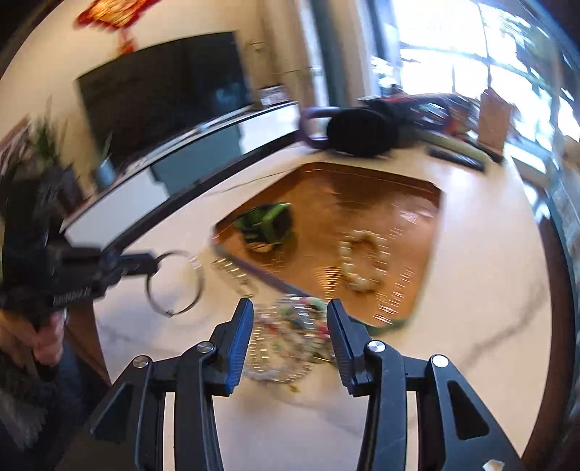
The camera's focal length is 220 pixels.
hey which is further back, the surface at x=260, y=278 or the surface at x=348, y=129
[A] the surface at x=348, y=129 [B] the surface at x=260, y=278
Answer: [A]
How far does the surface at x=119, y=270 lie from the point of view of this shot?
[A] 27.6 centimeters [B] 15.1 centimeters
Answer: [B]
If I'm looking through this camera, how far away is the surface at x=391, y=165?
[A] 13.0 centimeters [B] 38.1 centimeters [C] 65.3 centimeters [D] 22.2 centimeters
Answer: [B]
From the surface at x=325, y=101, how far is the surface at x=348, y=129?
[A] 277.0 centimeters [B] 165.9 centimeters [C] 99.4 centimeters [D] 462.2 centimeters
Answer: [B]
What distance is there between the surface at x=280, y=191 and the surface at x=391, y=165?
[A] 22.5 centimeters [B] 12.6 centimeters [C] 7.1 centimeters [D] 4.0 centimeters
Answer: [A]
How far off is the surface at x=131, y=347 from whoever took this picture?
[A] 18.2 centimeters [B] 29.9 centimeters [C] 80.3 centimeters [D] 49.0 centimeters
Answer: [A]
